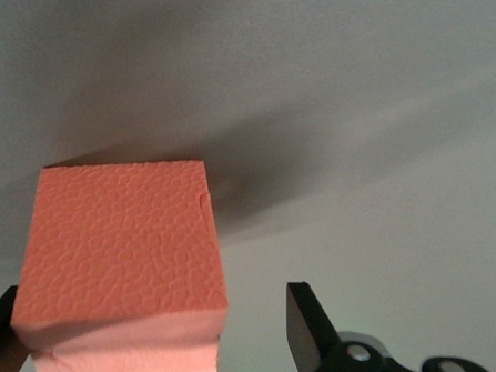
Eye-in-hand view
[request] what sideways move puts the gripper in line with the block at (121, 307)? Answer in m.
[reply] left: 0.008 meters
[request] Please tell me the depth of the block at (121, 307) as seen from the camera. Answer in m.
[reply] 0.117 meters
